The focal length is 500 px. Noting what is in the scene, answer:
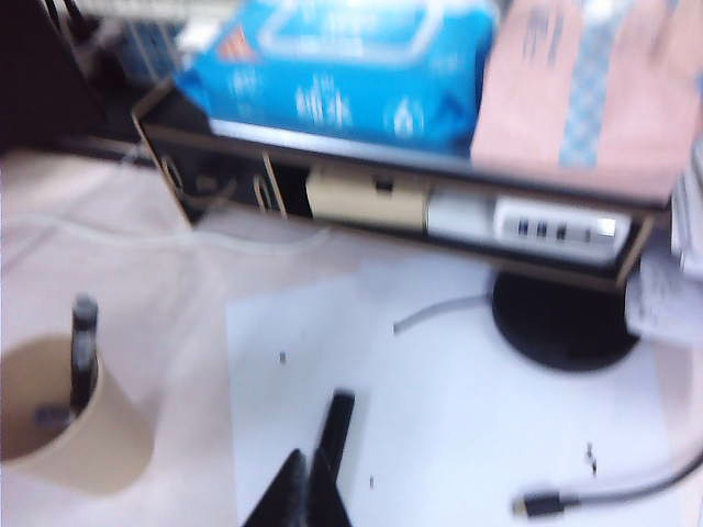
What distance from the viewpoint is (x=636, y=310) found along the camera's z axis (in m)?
0.294

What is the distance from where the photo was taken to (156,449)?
325 mm

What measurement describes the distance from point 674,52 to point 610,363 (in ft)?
0.606

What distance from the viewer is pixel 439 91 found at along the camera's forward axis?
0.928ft

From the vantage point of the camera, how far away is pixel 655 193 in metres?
0.261

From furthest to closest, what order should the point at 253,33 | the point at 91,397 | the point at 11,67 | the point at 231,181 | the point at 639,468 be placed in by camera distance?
the point at 11,67
the point at 231,181
the point at 253,33
the point at 639,468
the point at 91,397

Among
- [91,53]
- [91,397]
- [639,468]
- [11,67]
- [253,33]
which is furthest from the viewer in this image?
[91,53]

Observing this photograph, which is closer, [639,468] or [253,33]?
[639,468]

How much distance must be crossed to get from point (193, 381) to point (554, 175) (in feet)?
0.887

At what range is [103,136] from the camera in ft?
1.807

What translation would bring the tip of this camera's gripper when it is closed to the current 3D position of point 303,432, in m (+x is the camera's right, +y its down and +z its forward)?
(-0.026, 0.072, 0.225)

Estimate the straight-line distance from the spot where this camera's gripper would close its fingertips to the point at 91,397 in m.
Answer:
0.201

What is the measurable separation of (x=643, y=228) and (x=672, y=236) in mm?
18

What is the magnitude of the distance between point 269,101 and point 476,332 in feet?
0.687

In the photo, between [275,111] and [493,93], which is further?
[275,111]

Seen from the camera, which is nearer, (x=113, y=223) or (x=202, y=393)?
(x=202, y=393)

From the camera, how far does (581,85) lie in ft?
0.828

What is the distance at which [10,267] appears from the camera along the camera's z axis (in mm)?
446

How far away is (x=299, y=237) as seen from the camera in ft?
1.418

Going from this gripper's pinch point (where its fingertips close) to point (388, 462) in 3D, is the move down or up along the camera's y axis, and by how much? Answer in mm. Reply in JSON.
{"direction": "down", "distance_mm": 85}

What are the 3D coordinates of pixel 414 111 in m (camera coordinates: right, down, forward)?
(0.033, -0.087, 0.289)

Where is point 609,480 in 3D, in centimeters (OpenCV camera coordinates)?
(14.2, 12.4, 28.4)

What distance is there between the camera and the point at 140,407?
13.55 inches

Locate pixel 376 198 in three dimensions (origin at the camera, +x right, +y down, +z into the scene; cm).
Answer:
(1.3, -4.5, 35.1)

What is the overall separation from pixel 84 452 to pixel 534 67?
304mm

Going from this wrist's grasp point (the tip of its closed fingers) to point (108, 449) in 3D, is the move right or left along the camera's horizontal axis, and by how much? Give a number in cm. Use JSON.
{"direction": "left", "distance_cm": 12.7}

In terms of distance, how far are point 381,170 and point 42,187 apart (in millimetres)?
396
